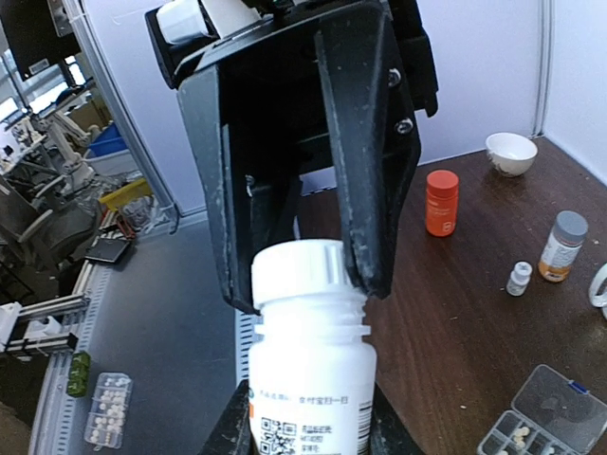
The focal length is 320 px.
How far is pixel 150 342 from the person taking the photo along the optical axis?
19.45 inches

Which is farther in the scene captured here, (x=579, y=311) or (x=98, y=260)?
(x=98, y=260)

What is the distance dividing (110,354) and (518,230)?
780mm

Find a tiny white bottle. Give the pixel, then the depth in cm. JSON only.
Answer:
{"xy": [518, 278], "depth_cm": 38.9}

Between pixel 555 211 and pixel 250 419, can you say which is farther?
pixel 555 211

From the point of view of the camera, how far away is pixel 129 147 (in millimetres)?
611

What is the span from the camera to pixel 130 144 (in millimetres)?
611

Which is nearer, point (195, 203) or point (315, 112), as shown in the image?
point (315, 112)

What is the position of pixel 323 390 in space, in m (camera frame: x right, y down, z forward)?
(0.003, 0.034, 0.060)

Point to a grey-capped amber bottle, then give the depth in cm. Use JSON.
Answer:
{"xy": [561, 246], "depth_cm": 35.7}

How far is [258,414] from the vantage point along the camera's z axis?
0.064 metres

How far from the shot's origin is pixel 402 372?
1.245ft

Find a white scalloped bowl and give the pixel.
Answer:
[510, 152]

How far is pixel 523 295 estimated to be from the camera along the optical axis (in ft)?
1.333

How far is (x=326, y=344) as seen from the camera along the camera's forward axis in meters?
0.065

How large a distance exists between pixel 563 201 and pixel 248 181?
0.688 metres

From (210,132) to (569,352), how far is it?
1.625 ft

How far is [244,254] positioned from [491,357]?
414 mm

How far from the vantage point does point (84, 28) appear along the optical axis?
43.4 cm

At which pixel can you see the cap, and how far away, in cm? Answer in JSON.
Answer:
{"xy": [299, 269], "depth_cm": 6.9}

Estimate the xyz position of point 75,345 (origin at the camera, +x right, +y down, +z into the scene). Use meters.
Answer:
(-0.478, 0.247, 0.510)
